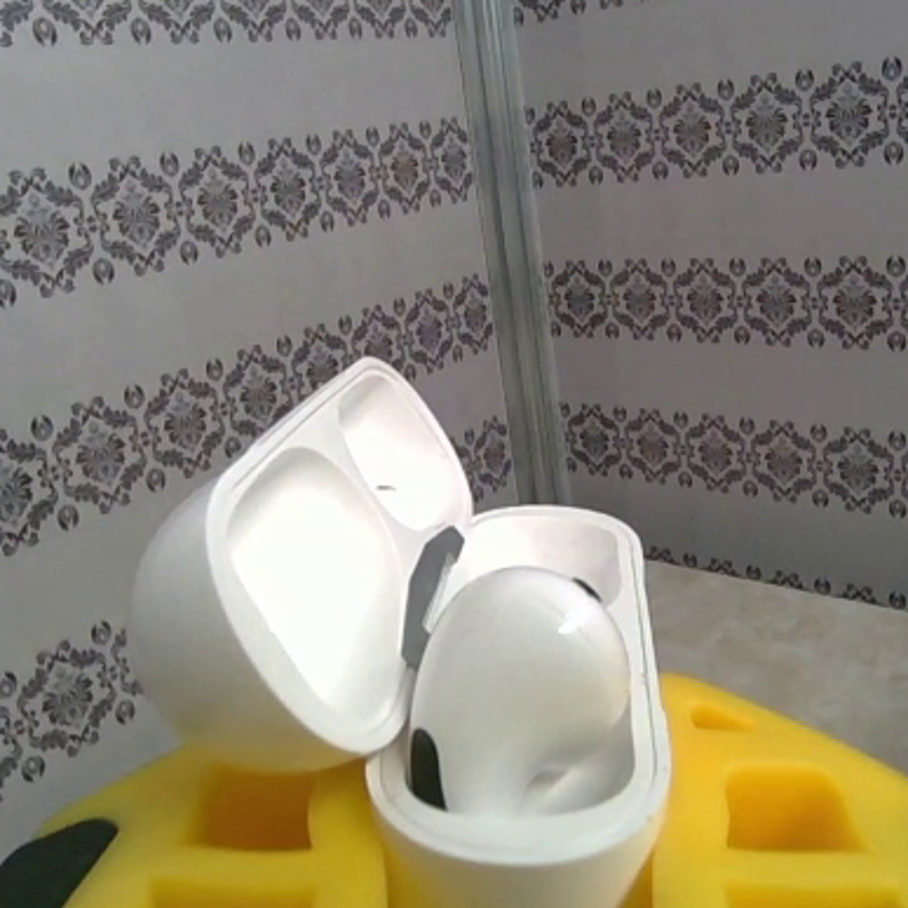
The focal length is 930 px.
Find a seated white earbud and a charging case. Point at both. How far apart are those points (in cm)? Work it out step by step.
Seated white earbud: at (522, 681), depth ≈ 6.4 cm
Charging case: at (278, 618), depth ≈ 6.4 cm
Gap in the image plane ≈ 1.7 cm
Depth gap = 6.4 − 6.4 = 0.0 cm
Straight-line distance = √(gap in the image plane² + depth gap²) = √(1.7² + 0.0²) = 1.7 cm
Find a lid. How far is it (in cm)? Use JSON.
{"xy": [346, 500], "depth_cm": 8.0}
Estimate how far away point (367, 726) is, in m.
0.063
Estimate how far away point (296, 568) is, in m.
0.069
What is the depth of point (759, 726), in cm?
7.6
